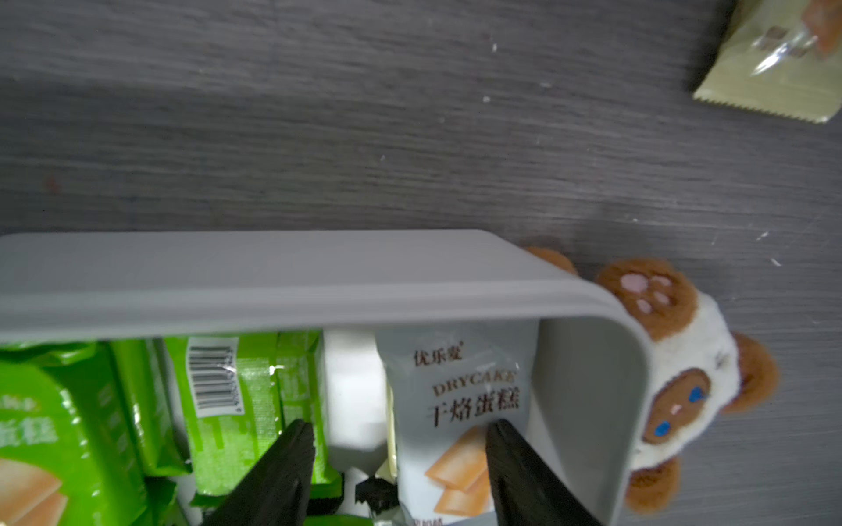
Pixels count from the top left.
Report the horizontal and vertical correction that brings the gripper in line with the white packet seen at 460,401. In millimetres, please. right by 14, up by 15
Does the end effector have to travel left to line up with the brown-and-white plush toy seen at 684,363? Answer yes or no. no
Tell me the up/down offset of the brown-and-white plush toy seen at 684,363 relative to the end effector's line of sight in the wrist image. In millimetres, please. up by 17
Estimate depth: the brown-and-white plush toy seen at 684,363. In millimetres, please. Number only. 97
